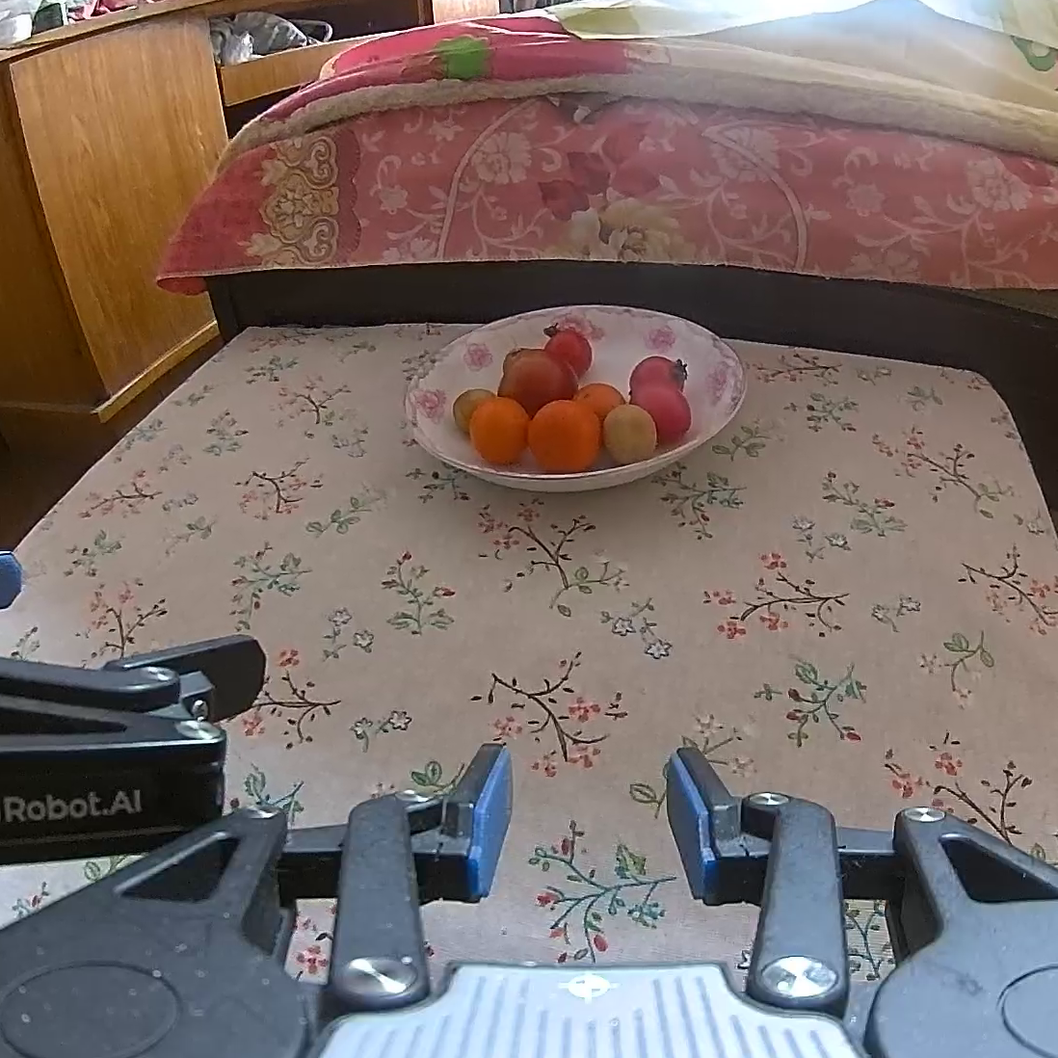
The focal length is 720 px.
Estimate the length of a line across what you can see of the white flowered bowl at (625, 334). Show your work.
Real size ≈ 17.6 cm
Edges: (405, 410), (744, 387)
Size in the image = √((744 - 405)² + (410 - 387)²) = 340 px
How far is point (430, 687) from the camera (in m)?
0.28
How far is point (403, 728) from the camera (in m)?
0.26
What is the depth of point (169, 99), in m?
0.67
